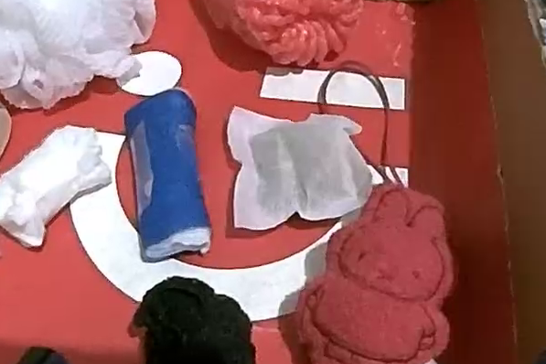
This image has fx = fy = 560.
Suppose the left side of the image were blacked out. Would the blue roll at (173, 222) be hidden?
yes
Were the photo reflected across its vertical midline, where would the blue roll end up, left or right?
right
If the black pompom were knocked directly away from the pink plush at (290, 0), would it slide toward the left or right edge of the picture?
left
Suppose the robot spins its wrist half a turn around the camera's viewing axis. Would the pink plush then appear left or right of the black pompom?
left
In a per-half count of items, which half's total, left or right, does the white cloth at (67, 165) add to?
left
